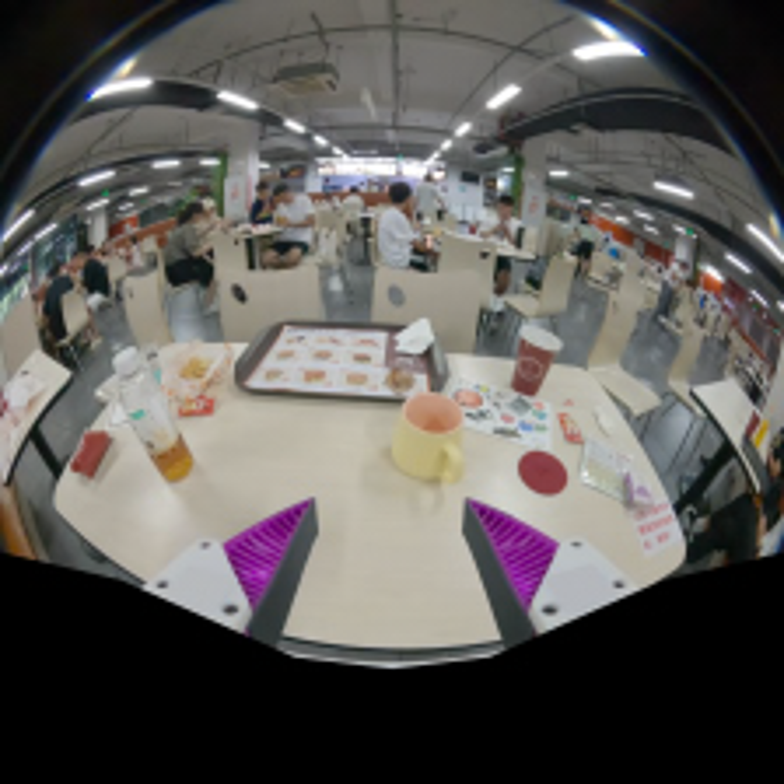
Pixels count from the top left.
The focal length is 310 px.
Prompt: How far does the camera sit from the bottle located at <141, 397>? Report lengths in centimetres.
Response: about 27.9 cm

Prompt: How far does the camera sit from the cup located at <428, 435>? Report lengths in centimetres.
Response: about 37.0 cm

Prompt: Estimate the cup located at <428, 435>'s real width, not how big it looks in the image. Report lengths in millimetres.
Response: about 81 mm

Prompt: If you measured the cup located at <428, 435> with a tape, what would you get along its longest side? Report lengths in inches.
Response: about 4.6 in

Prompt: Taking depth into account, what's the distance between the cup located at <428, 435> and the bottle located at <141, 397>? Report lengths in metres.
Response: about 0.366 m

